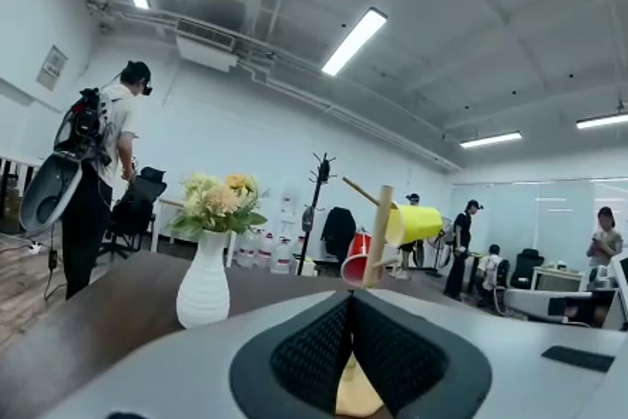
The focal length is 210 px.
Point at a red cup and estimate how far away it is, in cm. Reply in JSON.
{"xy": [352, 268], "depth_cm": 34.0}
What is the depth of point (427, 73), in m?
3.227
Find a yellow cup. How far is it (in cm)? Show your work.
Position in the image: (412, 223)
Edges: (412, 242), (416, 205)
Size in pixels = √((416 − 412)² + (242 − 205)²) = 37 px
Physical size ≈ 5.7 cm
Depth = focal length × physical size ÷ size in pixels = 210 × 5.7 ÷ 37 = 32.4 cm
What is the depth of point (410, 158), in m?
4.750
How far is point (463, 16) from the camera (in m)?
2.131
